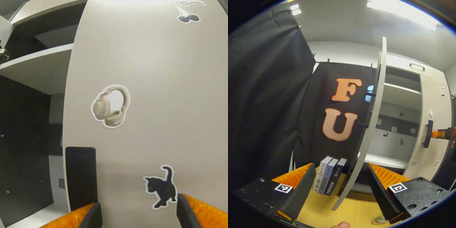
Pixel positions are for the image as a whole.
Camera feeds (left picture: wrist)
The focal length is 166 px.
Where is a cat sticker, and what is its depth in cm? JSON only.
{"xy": [160, 187], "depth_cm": 18.1}
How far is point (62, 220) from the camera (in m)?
0.10
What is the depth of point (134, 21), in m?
0.20
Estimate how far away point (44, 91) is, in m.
0.52
